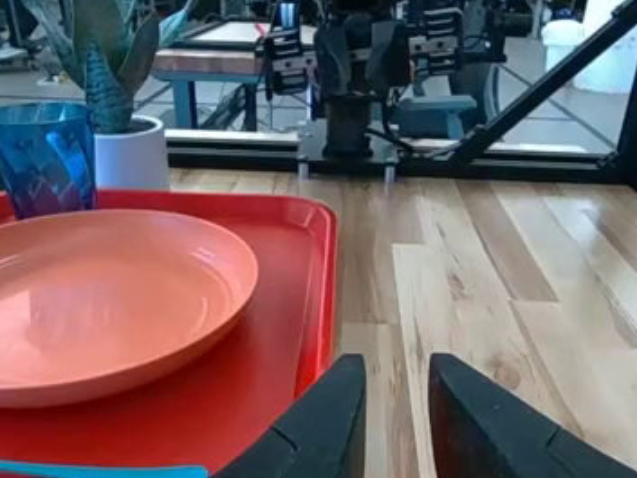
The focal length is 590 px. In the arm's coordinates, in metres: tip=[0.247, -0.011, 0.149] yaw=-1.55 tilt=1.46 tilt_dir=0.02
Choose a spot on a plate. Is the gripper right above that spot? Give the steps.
Plate: at (58, 303)
Going straight down, the gripper lands: below the image
Offset right in the image ≈ -0.228 m
Offset up in the image ≈ 0.297 m
Image right, in the arm's axes = (cos(yaw), sin(yaw)) = (cos(-1.55), sin(-1.55)) = (0.021, -1.000)
Image up, in the arm's axes = (-sin(yaw), cos(yaw)) = (1.000, 0.021)
Move = offset right * image right + offset up * image up = -0.228 * (0.021, -1.000) + 0.297 * (1.000, 0.021) = (0.292, 0.234) m
Goal = tip + move = (0.247, -0.011) + (0.292, 0.234) = (0.539, 0.223) m
Distance to move = sqrt(0.292^2 + 0.234^2) = 0.374 m
Lined up (within 0.02 m)? 0.374 >= 0.02, so no
